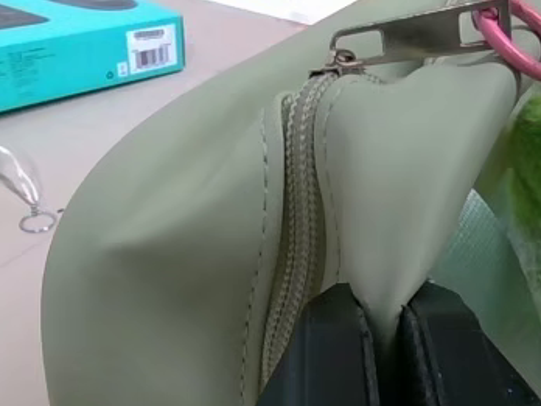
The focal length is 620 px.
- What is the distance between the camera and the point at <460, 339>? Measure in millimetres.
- 70 millimetres.
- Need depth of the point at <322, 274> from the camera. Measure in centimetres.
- 10.2 centimetres.
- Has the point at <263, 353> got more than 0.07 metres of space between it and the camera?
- Yep.
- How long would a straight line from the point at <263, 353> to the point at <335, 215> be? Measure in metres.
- 0.029 metres.
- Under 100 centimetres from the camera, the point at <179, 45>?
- Yep.
